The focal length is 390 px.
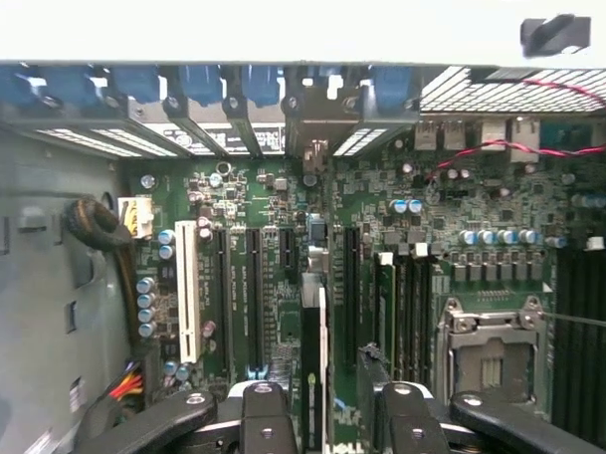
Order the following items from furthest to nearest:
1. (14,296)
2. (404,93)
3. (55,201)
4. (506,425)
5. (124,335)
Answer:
(124,335) → (55,201) → (14,296) → (404,93) → (506,425)

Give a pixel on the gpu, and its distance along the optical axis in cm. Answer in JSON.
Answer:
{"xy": [310, 332], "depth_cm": 18.0}

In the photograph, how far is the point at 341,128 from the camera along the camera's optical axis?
0.490ft

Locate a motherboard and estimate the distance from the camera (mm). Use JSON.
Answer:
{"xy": [259, 193], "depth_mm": 248}

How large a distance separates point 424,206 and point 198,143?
144 mm

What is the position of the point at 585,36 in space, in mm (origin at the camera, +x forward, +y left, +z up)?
(100, -73, 49)

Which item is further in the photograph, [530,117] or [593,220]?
[593,220]

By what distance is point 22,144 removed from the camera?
0.507 ft

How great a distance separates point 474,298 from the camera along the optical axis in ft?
0.841

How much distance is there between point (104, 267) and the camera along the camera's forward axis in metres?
0.210

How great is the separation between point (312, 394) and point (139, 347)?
0.123m

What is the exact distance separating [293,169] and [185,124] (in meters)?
0.107

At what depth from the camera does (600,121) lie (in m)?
0.229

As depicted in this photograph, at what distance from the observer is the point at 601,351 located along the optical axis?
10.29 inches

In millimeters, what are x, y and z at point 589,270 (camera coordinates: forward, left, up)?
(257, -192, -29)

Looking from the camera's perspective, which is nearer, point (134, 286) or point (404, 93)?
point (404, 93)

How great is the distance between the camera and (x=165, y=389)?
0.800 feet

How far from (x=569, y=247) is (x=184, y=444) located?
0.267m

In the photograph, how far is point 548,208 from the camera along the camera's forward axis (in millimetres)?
256
